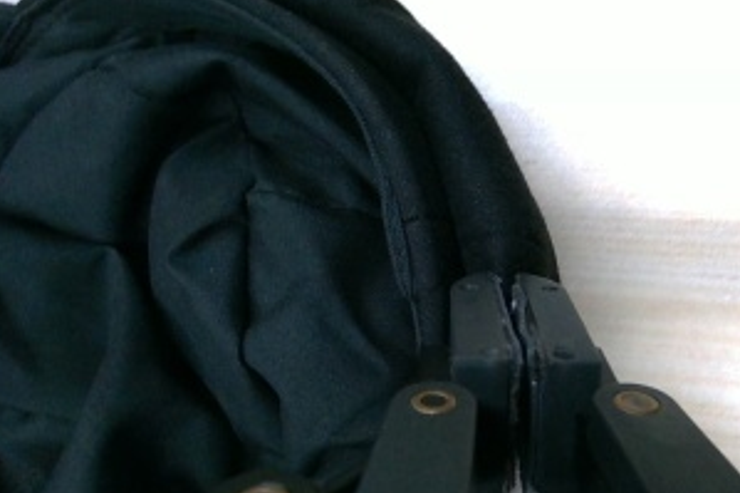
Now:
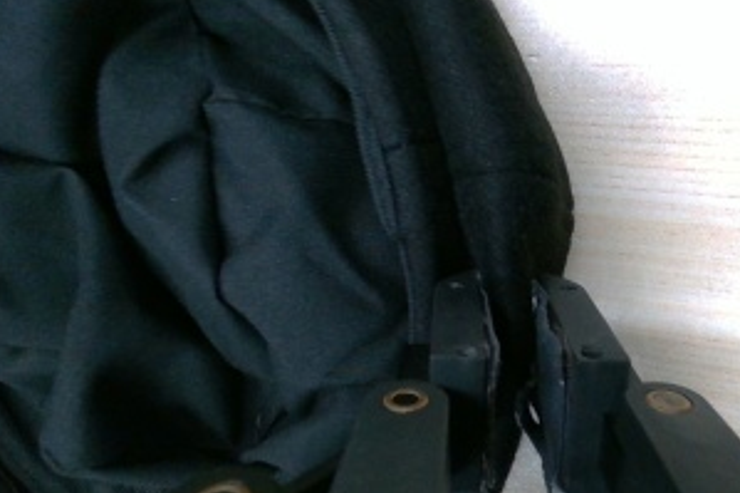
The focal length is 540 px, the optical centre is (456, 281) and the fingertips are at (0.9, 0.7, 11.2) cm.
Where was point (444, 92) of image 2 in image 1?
[456, 176]
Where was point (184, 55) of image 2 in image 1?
[232, 156]
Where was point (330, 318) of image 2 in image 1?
[340, 379]
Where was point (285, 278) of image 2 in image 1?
[303, 342]
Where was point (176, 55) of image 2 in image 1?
[226, 156]
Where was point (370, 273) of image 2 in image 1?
[379, 340]
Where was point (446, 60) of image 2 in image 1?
[459, 151]
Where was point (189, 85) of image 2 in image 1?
[235, 179]
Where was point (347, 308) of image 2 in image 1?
[357, 370]
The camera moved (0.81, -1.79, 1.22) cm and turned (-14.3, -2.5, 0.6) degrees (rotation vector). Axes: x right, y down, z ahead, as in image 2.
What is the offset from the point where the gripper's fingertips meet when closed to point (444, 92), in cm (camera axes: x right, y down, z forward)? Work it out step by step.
In image 1: (456, 176)
Lens distortion: small
With the camera's turn undone = (456, 176) rotated by (14.3, 2.5, -0.6) degrees = (479, 25)
Shift in y = 25 - 92 = -67 px
Pixels from centre = 25 - 281 = -256 px
Depth = (focal length * move down - pixels from centre * move ahead) / shift = (540 * (-1.79) - (-256) * 1.22) / (-67) = (-966.6 - (-312.32)) / (-67) = -654.28 / (-67) = 9.8 cm
Right of the camera = (x - centre x) * depth / focal length = (444 - 456) * 9.8 / 540 = -0.2 cm
Down from the camera = (y - centre y) * depth / focal length = (92 - 281) * 9.8 / 540 = -3.4 cm
Offset = (right, down, depth) - fingertips = (-0.2, -3.4, 9.8) - (0.9, 0.7, 11.2) = (-1.1, -4.1, -1.4) cm
Between the fingers? no
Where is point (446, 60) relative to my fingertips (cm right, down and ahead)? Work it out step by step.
In image 1: (459, 151)
Lens distortion: small
With the camera's turn undone = (459, 151) rotated by (14.3, 2.5, -0.6) degrees = (482, -5)
Shift in y = -5 - 60 = -65 px
Pixels from centre = -5 - 281 = -286 px
Depth = (focal length * move down - pixels from centre * move ahead) / shift = (540 * (-1.79) - (-286) * 1.22) / (-65) = (-966.6 - (-348.92)) / (-65) = -617.68 / (-65) = 9.5 cm
Right of the camera = (x - centre x) * depth / focal length = (446 - 456) * 9.5 / 540 = -0.2 cm
Down from the camera = (y - centre y) * depth / focal length = (60 - 281) * 9.5 / 540 = -3.9 cm
Offset = (right, down, depth) - fingertips = (-0.2, -3.9, 9.5) - (0.9, 0.7, 11.2) = (-1.1, -4.6, -1.7) cm
Between the fingers? no
